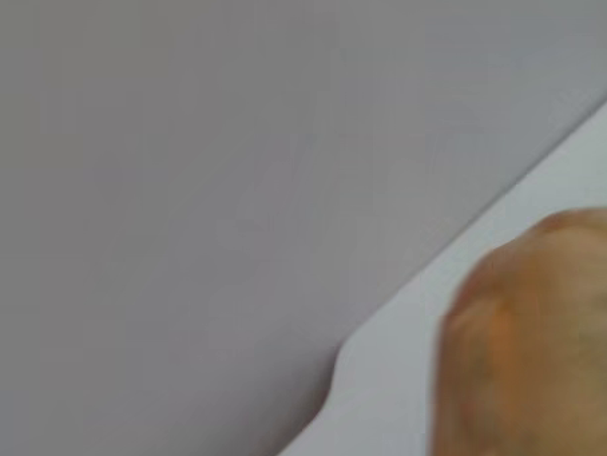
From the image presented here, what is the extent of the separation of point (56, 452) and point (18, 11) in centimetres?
17.1

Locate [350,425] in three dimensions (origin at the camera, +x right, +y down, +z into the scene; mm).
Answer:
(23, 97, 403)

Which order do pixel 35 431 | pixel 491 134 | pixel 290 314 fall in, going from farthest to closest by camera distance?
pixel 491 134, pixel 290 314, pixel 35 431

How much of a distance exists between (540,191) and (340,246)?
0.18m

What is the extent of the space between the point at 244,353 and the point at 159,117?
132mm

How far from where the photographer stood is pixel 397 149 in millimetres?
436

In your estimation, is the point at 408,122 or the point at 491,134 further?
the point at 491,134

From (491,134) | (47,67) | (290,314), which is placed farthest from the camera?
(491,134)

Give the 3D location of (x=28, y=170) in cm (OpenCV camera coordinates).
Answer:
(-9.3, -2.0, 28.1)

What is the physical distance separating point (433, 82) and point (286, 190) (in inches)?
4.66

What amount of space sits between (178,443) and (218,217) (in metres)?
0.11

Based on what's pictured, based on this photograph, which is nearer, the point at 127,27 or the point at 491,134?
the point at 127,27

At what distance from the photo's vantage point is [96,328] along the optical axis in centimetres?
32.5

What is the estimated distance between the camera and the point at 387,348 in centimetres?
44.2

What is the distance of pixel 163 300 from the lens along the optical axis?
1.132 feet

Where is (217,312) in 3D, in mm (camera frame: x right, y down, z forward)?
(-39, 38, 371)

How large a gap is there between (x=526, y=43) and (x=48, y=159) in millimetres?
329

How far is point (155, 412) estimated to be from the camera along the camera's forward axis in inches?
14.25

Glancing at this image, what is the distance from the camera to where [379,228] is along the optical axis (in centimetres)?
44.5

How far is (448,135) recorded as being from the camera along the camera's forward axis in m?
0.47

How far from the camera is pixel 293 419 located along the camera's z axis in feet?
1.42

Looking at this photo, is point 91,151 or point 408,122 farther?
point 408,122

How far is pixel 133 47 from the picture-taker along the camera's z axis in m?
0.30
